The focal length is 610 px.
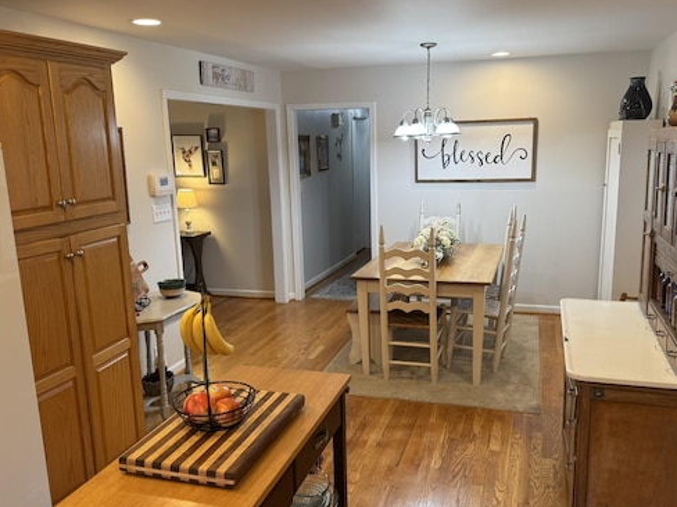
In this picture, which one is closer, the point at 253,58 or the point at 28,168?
the point at 28,168

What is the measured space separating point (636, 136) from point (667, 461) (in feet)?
8.69

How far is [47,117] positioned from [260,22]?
1522 mm

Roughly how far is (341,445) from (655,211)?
184 centimetres

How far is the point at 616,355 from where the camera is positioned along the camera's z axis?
248 cm

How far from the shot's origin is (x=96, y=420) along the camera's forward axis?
2.84m

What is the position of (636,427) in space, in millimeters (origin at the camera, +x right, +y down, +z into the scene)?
(1152, 674, 2296)

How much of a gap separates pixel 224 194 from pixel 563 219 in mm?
3519

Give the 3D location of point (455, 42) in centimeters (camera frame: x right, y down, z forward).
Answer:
(87, -156, 451)

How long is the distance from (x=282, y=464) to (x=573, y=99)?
492 cm

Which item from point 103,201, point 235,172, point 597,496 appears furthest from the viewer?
point 235,172

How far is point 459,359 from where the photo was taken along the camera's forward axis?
470cm

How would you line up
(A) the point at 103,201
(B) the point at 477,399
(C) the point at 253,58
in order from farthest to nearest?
(C) the point at 253,58 > (B) the point at 477,399 > (A) the point at 103,201

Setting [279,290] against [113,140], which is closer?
[113,140]

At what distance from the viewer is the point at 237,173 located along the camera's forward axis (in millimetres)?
6573

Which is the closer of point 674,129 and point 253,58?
point 674,129

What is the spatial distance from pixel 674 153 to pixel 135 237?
321 centimetres

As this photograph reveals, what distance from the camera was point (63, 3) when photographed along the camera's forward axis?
122 inches

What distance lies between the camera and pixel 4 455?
2.13 m

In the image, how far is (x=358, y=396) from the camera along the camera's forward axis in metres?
4.09

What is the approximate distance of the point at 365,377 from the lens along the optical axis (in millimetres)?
4394

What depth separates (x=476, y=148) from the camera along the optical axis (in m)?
5.80

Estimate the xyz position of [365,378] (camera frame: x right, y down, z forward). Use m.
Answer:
(0.20, 0.91, 4.37)
